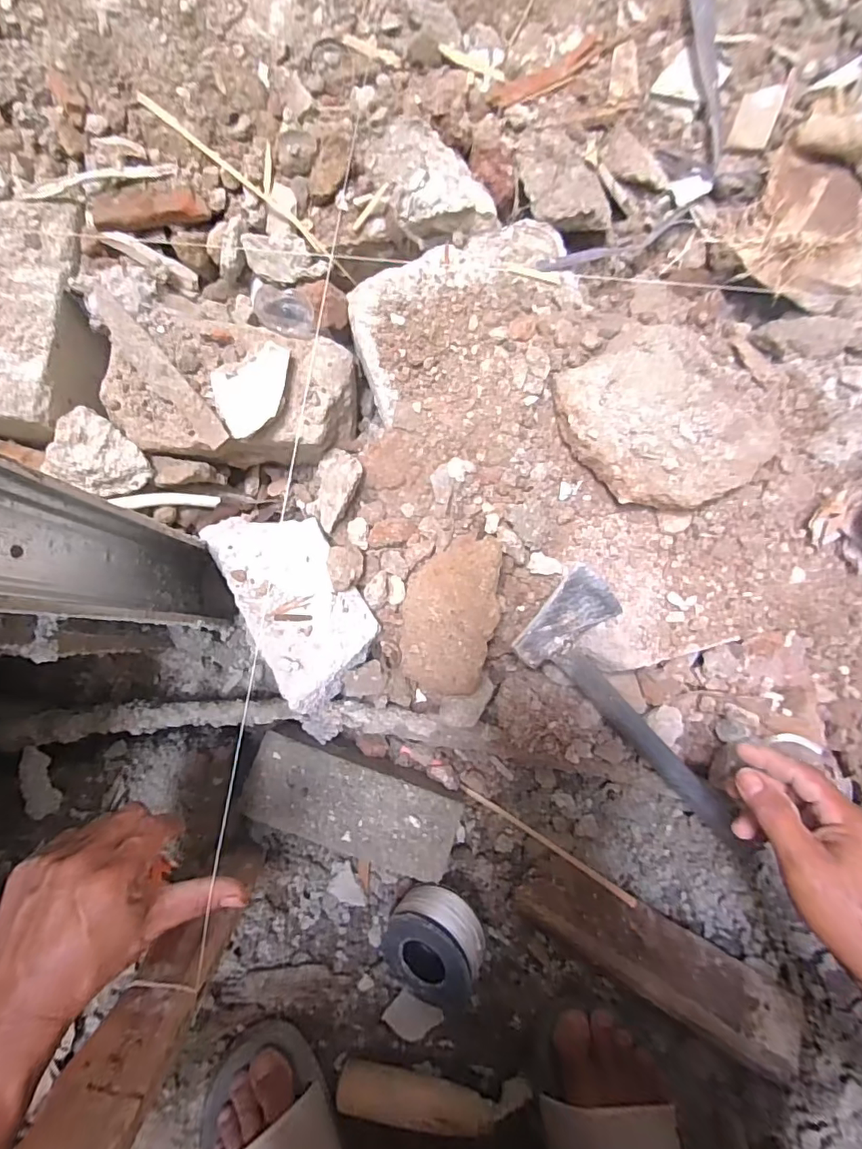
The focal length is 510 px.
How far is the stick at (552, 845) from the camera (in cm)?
48.2
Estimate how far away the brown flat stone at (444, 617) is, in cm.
43.8
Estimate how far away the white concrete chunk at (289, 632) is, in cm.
43.8
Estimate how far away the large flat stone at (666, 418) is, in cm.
41.6
